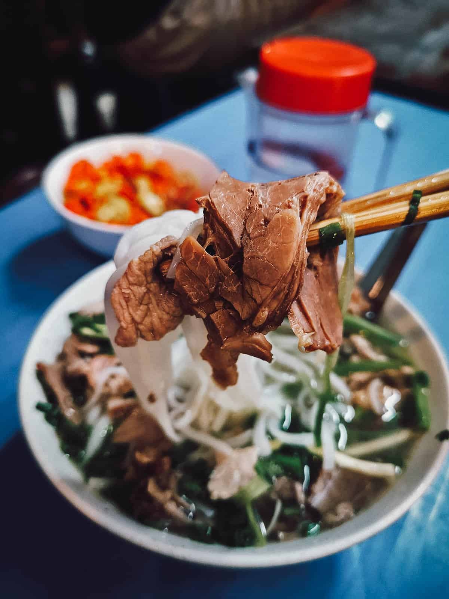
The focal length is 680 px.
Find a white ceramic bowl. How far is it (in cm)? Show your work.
Location: (104, 152)
Endpoints: (51, 205), (195, 149)
Span in pixels = √((195 - 51)² + (205 - 149)²) = 155 px
Physical span ≈ 11.5 cm
Distance = focal length · physical span / span in pixels = 680 · 11.5 / 155 = 50.5 cm
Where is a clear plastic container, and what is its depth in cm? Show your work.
Location: (310, 127)
Endpoints: (247, 115), (393, 124)
Span in pixels = √((393 - 247)² + (124 - 115)²) = 146 px
Physical span ≈ 11.5 cm
Distance = focal length · physical span / span in pixels = 680 · 11.5 / 146 = 53.6 cm
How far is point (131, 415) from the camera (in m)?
0.359
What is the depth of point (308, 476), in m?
0.343
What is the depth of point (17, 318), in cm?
43.3
